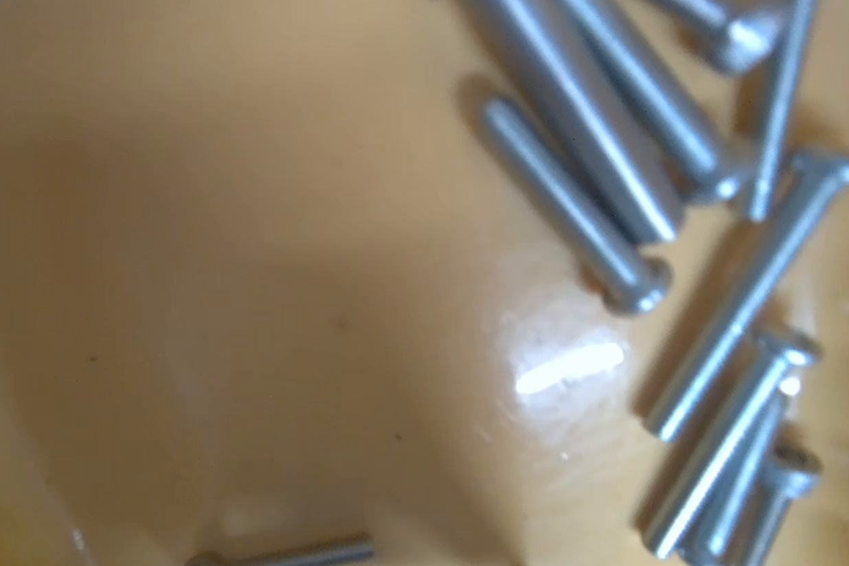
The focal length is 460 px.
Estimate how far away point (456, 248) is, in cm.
6.5
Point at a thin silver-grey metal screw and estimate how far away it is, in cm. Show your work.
Pixel: (786, 351)
Edge pixels: (643, 540), (796, 333)
Size in pixels = √((796 − 643)² + (540 − 333)²) = 257 px
Real size ≈ 4.2 cm
Depth = focal length × real size / size in pixels = 460 × 4.2 / 257 = 7.5 cm
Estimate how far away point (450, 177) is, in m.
0.06
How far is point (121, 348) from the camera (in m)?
0.07
